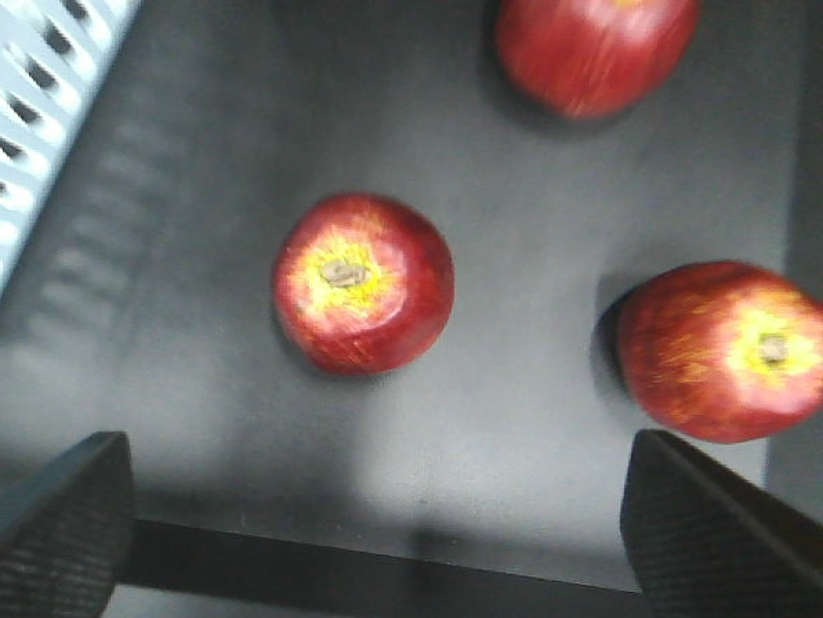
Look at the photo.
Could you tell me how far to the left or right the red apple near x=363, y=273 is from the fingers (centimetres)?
Best guess: 0.8 centimetres left.
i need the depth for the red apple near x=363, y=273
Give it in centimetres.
Roughly 24.7 centimetres.
